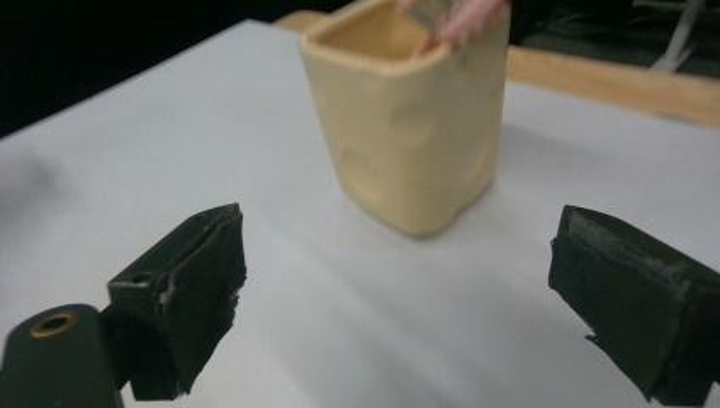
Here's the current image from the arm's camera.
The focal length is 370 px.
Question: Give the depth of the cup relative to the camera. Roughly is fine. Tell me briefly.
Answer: The cup sits about 0.15 m away.

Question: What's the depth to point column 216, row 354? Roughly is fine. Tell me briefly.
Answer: Around 0.19 m.

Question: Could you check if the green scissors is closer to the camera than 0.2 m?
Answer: The camera can't see the green scissors from here.

